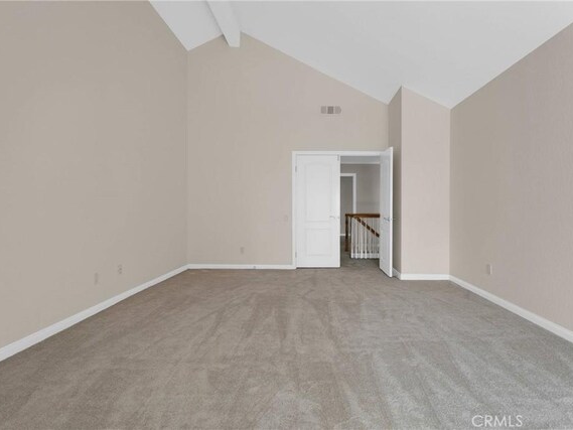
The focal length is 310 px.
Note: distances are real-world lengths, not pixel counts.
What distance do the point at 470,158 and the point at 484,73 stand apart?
106 cm

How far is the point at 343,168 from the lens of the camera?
1162 centimetres

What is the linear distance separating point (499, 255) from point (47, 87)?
4885 mm

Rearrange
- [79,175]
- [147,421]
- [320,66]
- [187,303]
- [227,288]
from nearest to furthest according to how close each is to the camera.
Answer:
[147,421] → [79,175] → [187,303] → [227,288] → [320,66]

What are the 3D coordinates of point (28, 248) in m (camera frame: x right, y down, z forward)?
(-2.09, 0.27, 2.49)

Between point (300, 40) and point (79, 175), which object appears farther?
point (300, 40)

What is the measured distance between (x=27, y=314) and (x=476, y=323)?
3950mm

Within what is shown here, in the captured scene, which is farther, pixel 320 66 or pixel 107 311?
pixel 320 66

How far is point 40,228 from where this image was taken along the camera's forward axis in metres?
2.61

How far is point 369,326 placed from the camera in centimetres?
294

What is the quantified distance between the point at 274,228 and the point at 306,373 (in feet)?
12.4

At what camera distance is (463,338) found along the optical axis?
2.67 metres

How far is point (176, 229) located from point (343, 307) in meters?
3.18

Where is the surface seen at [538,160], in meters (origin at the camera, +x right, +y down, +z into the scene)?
(2.40, -0.52, 3.05)

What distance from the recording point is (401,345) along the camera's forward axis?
2518 millimetres

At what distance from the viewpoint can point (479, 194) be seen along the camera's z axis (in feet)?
13.3

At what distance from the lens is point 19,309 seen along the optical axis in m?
2.41

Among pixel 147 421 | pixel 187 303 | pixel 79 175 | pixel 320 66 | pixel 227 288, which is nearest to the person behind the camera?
pixel 147 421

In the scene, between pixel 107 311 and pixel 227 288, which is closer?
pixel 107 311

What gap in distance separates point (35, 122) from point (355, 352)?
10.4ft

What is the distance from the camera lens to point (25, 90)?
96.6 inches

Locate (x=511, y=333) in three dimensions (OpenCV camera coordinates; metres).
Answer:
(1.97, 1.04, 2.80)

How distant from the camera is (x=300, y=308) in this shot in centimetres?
348
